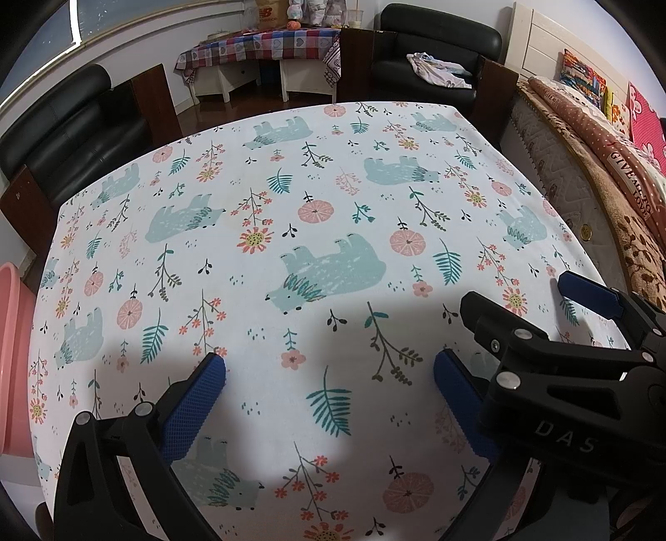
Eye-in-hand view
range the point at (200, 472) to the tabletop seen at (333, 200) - 179 mm
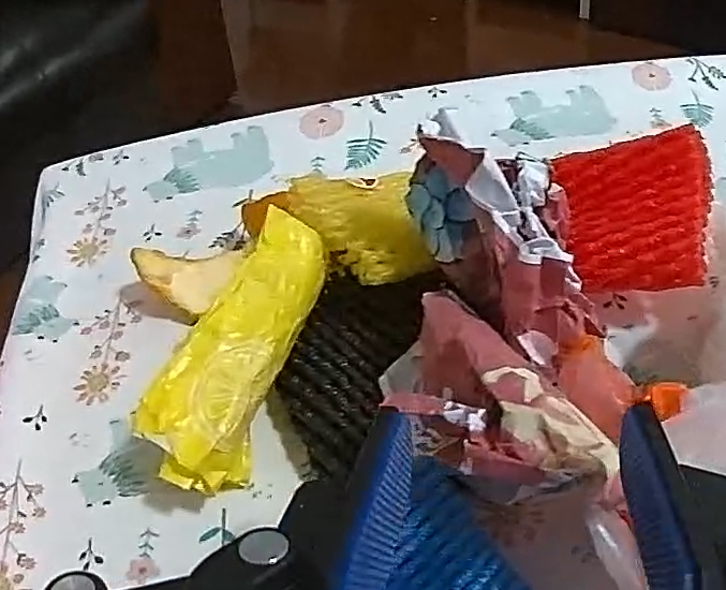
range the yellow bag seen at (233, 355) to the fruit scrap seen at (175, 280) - 67 mm
